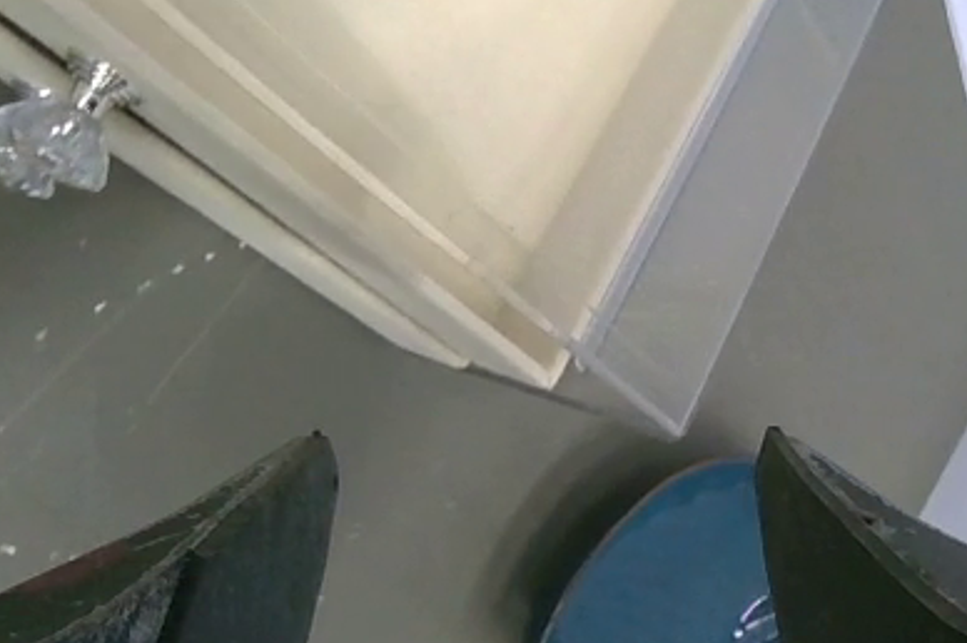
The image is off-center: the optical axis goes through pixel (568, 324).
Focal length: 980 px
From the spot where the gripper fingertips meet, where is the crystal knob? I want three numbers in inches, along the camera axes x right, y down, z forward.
(-3.2, -1.9, 0.3)

